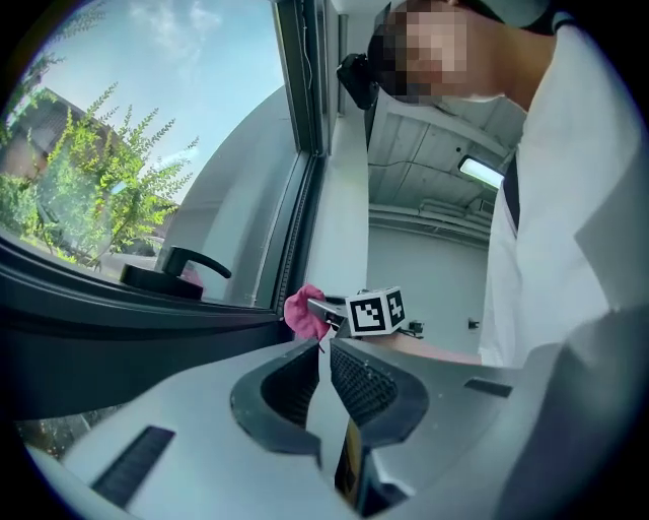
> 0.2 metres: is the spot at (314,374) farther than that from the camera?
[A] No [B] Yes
A
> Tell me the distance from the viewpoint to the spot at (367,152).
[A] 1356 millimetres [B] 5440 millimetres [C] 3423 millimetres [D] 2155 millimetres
A
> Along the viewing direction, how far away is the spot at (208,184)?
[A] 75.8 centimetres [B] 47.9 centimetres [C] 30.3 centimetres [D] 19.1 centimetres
A
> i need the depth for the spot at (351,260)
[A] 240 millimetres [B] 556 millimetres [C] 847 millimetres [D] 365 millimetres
B
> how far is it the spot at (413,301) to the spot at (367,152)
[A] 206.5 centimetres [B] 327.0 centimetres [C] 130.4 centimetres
A
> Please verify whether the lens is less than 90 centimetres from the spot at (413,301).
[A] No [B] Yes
A
